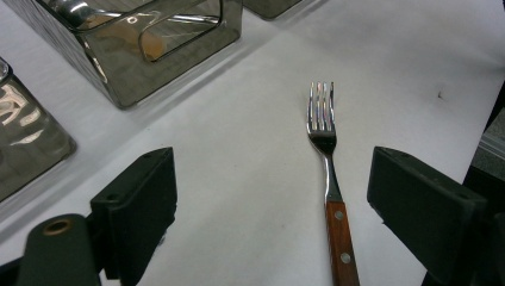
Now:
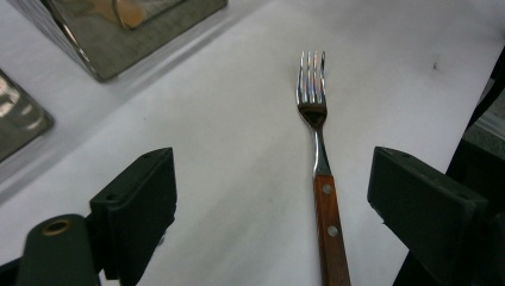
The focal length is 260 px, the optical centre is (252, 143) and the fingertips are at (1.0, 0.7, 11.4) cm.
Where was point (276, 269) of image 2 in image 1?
out of view
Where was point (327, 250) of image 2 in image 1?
[341, 278]
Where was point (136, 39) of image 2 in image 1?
[156, 70]
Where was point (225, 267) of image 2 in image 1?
out of view
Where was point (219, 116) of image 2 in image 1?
[233, 142]
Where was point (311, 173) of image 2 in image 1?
[322, 199]
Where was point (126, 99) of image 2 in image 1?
[145, 125]
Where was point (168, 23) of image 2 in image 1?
[185, 55]
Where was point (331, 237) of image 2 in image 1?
[344, 264]
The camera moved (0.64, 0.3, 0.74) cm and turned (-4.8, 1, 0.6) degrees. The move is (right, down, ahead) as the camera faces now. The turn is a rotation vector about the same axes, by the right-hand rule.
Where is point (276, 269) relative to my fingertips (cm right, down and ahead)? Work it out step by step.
In image 1: out of view, so can't triangulate
Depth ≈ 15.5 cm
Right of the camera = (x - centre x) * depth / focal length = (276 - 252) * 15.5 / 260 = 1.4 cm
Down from the camera = (y - centre y) * depth / focal length = (269 - 143) * 15.5 / 260 = 7.5 cm
Offset = (right, down, depth) - fingertips = (1.4, 7.5, 15.5) - (1.0, 0.7, 11.4) = (0.4, 6.8, 4.1) cm
Would the fingertips close on that exact spot? no
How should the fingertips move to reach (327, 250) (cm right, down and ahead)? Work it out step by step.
In image 1: (341, 278)
Lens distortion: small
Corrected for the turn = (341, 278) rotated by (4.8, -1, -0.6) degrees = (334, 250)
Parallax in x = 334 - 327 = 7 px, too small to triangulate
Depth ≈ 15.3 cm
Right of the camera = (x - centre x) * depth / focal length = (327 - 252) * 15.3 / 260 = 4.4 cm
Down from the camera = (y - centre y) * depth / focal length = (250 - 143) * 15.3 / 260 = 6.3 cm
Offset = (right, down, depth) - fingertips = (4.4, 6.3, 15.3) - (1.0, 0.7, 11.4) = (3.4, 5.6, 3.9) cm
Would the fingertips close on that exact spot? no
